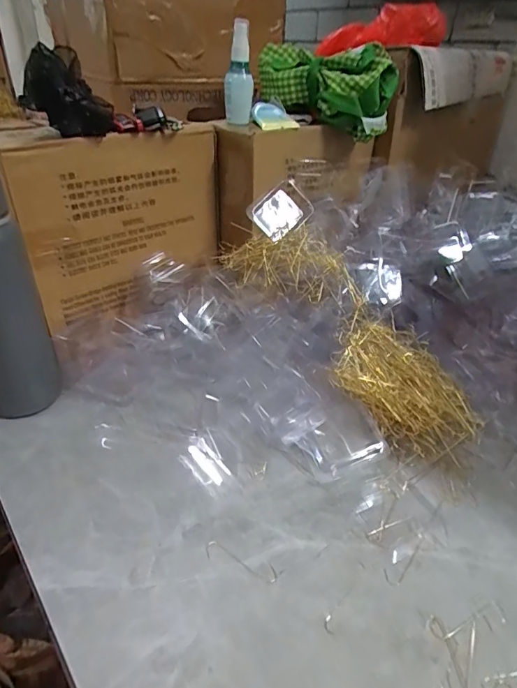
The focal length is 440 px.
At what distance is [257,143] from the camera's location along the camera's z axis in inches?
22.93

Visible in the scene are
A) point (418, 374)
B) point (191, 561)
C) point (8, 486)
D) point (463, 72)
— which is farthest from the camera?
point (463, 72)

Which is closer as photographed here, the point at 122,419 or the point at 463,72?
the point at 122,419

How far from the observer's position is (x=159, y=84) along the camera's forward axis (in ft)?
2.391

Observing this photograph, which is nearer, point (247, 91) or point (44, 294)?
point (44, 294)

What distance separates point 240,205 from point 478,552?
0.517 metres

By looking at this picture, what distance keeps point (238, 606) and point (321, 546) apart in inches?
3.42

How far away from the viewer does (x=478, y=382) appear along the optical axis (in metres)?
0.537

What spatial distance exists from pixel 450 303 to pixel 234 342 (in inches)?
13.01

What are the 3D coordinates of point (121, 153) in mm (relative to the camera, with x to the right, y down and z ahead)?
(-164, -228, 523)

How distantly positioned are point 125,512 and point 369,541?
222 mm

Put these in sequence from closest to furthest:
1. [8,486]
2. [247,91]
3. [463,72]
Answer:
[8,486] < [247,91] < [463,72]

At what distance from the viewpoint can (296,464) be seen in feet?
1.497

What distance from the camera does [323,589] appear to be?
348mm

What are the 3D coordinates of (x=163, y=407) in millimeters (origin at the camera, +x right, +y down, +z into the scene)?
(-113, 76, 520)

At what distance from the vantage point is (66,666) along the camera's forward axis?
0.989 ft

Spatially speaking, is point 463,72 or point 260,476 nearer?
point 260,476

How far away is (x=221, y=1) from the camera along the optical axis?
0.784 m

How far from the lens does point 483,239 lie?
625mm

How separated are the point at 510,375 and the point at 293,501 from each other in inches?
13.05

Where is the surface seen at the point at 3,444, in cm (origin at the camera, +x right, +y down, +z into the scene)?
(-27.3, 10.7, 46.8)

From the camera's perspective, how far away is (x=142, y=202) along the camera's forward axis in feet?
1.889

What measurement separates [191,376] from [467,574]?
358 millimetres
